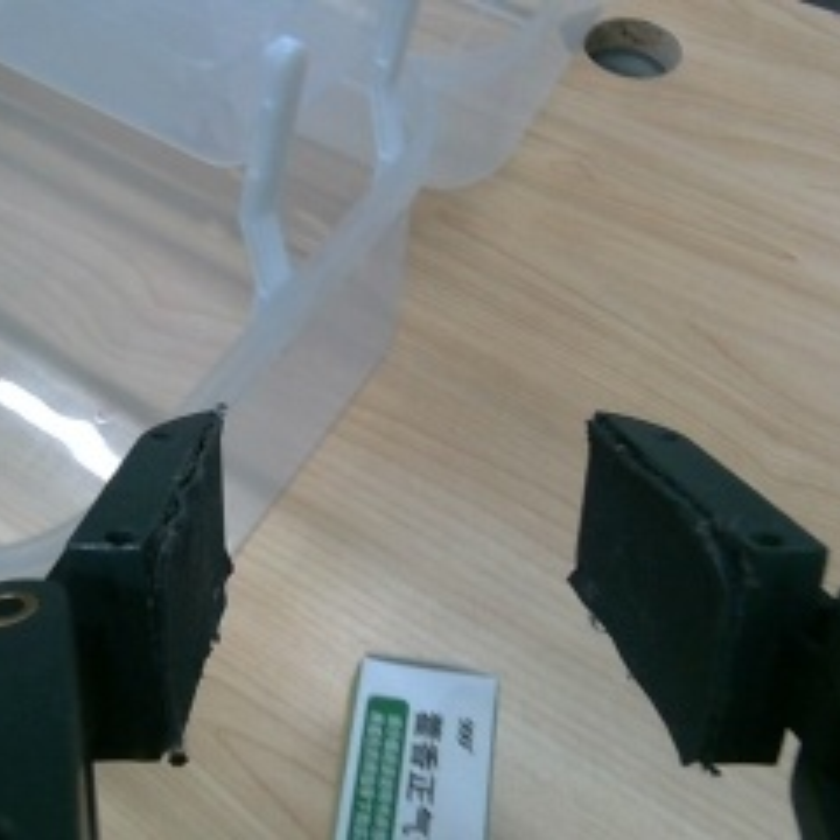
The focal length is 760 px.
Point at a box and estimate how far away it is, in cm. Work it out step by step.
Location: (418, 757)
Opposite edges: (348, 747), (492, 757)
Size in pixels = √((492 - 348)² + (757 - 747)²) = 144 px
True size ≈ 2.7 cm
Depth = focal length × true size / size in pixels = 760 × 2.7 / 144 = 14.2 cm
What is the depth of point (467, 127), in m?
0.359
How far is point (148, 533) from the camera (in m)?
0.073
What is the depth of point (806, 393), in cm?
28.9
